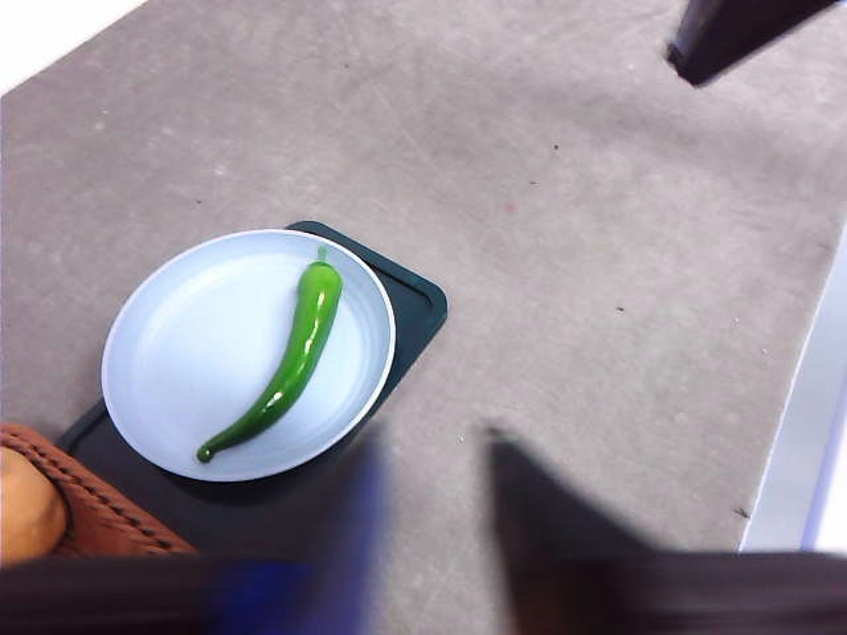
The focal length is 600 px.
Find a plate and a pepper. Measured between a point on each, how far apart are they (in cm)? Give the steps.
Plate: at (172, 357), depth ≈ 44.2 cm
Pepper: at (294, 357), depth ≈ 42.8 cm
Gap across the image ≈ 9.2 cm
Depth gap = 44.2 - 42.8 = 1.4 cm
Straight-line distance = √(gap across the image² + depth gap²) = √(9.2² + 1.4²) = 9.3 cm
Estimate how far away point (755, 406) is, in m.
0.415
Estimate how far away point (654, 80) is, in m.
0.604
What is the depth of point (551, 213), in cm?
51.4
